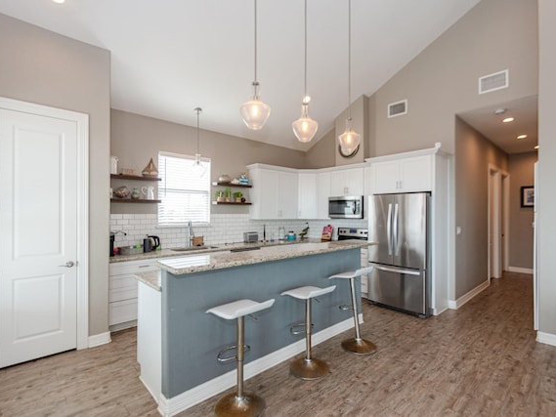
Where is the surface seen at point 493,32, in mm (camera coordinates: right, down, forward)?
(3012, -2452, 3985)

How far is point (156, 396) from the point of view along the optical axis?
2.28 m

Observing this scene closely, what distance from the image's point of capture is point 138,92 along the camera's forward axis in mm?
4118

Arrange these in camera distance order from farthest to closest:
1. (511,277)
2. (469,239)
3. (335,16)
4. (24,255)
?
(511,277) > (469,239) > (335,16) > (24,255)

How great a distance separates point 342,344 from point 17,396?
2.93 metres

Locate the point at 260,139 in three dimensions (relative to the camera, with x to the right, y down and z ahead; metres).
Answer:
(-0.35, -1.42, 5.97)

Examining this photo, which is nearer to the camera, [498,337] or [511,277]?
[498,337]

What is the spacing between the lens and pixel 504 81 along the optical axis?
153 inches

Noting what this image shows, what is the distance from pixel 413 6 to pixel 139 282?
4.77 metres

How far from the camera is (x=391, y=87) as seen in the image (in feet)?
16.7

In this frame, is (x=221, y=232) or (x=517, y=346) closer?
(x=517, y=346)

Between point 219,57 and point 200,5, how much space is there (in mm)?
704

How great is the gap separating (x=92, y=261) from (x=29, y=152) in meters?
1.24

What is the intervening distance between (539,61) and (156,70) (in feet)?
14.9

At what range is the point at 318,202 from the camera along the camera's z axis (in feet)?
19.6

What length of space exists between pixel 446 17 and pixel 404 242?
3.38 metres

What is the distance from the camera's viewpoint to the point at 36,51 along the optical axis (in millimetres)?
2990

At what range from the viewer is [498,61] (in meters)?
3.96

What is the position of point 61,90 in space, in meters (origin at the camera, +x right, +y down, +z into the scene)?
(-2.27, -1.24, 3.12)

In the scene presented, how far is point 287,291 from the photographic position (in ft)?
8.95

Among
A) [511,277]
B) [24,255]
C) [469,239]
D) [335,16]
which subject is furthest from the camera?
[511,277]

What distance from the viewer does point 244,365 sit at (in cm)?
261

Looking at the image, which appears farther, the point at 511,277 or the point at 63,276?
the point at 511,277
